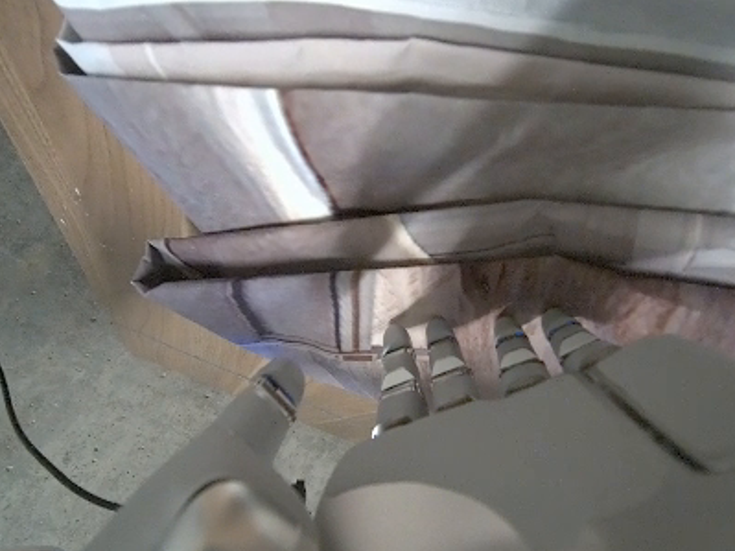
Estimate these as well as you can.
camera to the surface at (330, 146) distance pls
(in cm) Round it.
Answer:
15 centimeters
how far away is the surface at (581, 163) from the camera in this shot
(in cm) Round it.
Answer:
14 centimeters
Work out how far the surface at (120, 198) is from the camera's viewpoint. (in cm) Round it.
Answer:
31 centimeters
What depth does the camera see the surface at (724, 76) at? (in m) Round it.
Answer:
0.10 meters
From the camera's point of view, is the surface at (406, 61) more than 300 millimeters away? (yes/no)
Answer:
No
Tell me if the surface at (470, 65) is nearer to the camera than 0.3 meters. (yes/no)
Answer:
Yes
